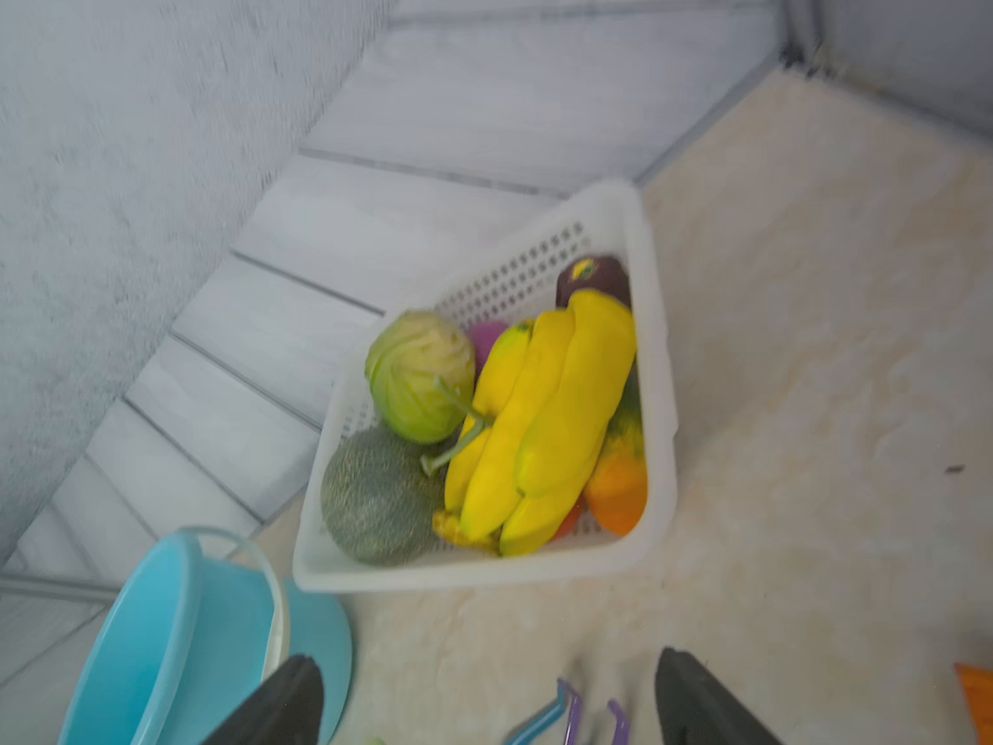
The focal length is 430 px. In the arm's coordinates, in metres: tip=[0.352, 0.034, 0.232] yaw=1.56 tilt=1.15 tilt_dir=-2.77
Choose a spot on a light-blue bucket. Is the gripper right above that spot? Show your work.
Light-blue bucket: at (207, 623)
Going straight down, the gripper lands at: (744, 686)
Offset right in the picture ~ -0.322 m
Offset up in the picture ~ 0.035 m
Picture right, in the arm's axes = (cos(yaw), sin(yaw)) = (cos(1.56), sin(1.56)) = (0.011, 1.000)
Picture up, in the arm's axes = (-sin(yaw), cos(yaw)) = (-1.000, 0.011)
Move = offset right * picture right + offset up * picture up = -0.322 * (0.011, 1.000) + 0.035 * (-1.000, 0.011) = (-0.039, -0.322) m
New position = tip + move = (0.352, 0.034) + (-0.039, -0.322) = (0.313, -0.288) m
Length of the move = sqrt((-0.039)**2 + (-0.322)**2) = 0.324 m
Lined up (within 0.02 m)? 0.324 >= 0.02, so no
